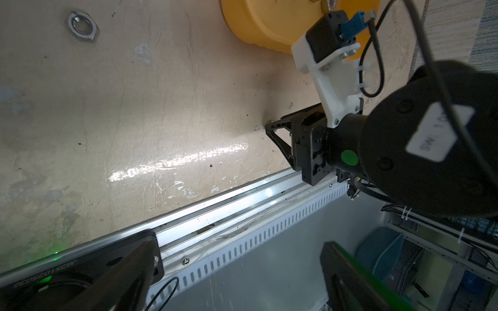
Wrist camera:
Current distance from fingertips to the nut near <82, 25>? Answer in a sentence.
The nut near <82, 25> sits 207 millimeters from the gripper's fingertips.

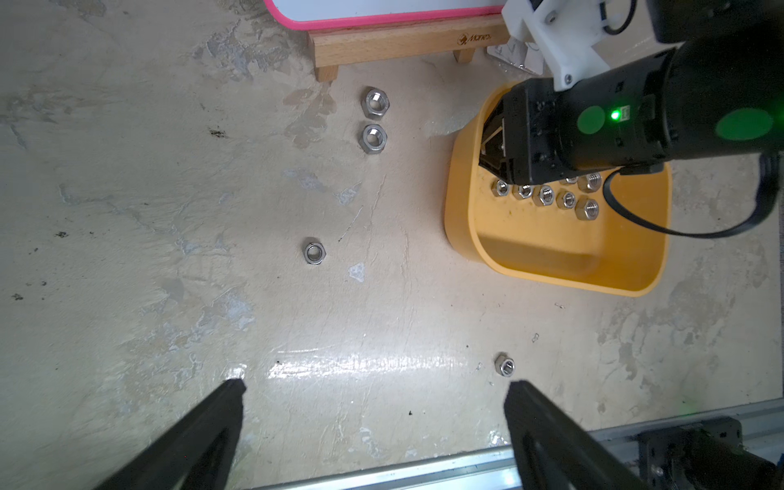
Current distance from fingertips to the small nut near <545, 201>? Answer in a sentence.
The small nut near <545, 201> sits 306 millimeters from the gripper's fingertips.

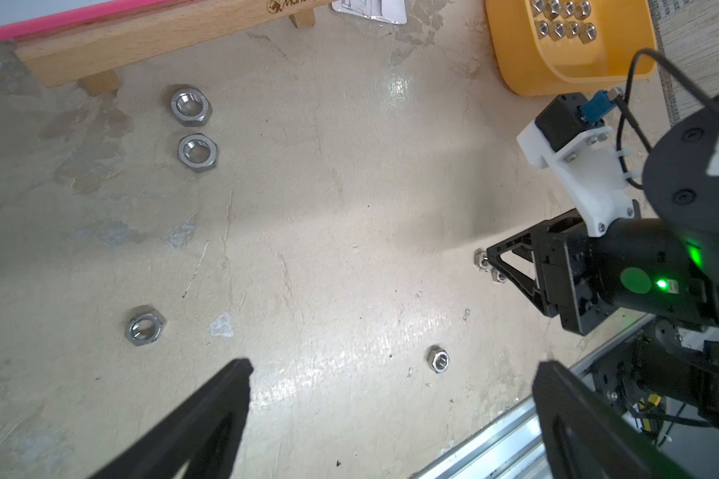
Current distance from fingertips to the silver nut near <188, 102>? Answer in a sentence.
The silver nut near <188, 102> sits 237 millimeters from the gripper's fingertips.

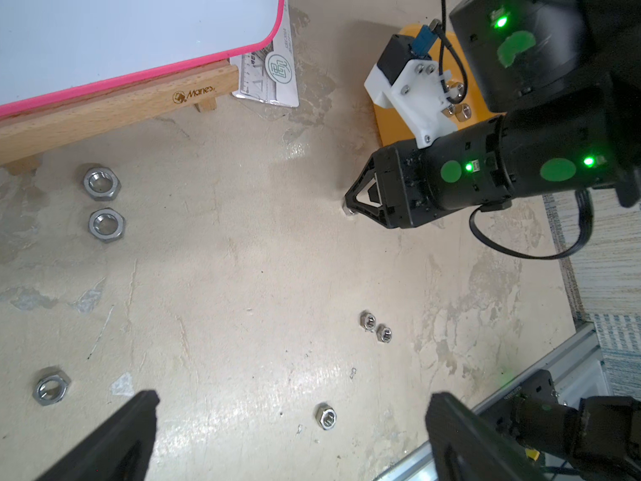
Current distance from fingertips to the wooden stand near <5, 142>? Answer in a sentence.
The wooden stand near <5, 142> sits 219 millimeters from the gripper's fingertips.

